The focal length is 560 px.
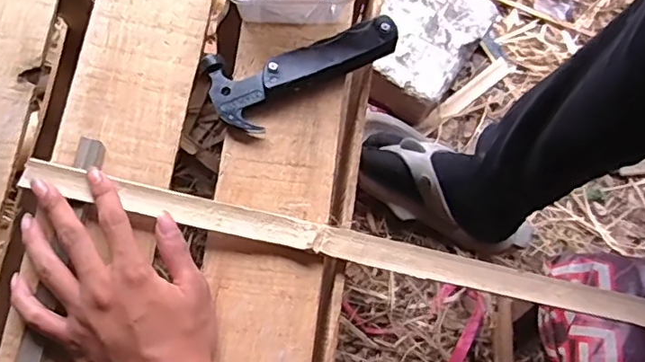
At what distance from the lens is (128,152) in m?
0.429

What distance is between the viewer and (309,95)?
1.519 ft

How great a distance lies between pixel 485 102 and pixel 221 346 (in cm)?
61.6

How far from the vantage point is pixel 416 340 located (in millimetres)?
738

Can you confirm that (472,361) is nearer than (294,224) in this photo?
No

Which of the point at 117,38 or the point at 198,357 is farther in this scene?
the point at 117,38

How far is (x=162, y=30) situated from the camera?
46.3 cm

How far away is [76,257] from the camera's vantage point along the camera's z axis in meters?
0.369

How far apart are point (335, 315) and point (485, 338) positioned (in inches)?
15.77

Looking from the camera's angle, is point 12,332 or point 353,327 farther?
point 353,327

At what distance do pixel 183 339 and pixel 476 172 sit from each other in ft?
1.508

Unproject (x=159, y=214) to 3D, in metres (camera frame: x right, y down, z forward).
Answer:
(-0.120, 0.025, 0.405)

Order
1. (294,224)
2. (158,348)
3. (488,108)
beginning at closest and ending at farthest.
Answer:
1. (158,348)
2. (294,224)
3. (488,108)

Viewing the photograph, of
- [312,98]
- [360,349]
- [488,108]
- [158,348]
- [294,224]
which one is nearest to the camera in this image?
[158,348]

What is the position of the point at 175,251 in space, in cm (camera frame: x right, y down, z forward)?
(-10.6, 5.1, 39.6)

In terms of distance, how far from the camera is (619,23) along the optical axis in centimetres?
53.2

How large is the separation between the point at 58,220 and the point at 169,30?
18.2cm

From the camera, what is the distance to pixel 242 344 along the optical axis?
15.75 inches

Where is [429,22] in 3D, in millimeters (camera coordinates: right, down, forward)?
(149, -221, 813)

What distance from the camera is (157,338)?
357 millimetres

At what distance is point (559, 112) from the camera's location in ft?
1.895

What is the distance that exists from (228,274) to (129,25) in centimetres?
21.9

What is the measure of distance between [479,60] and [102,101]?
2.094 feet
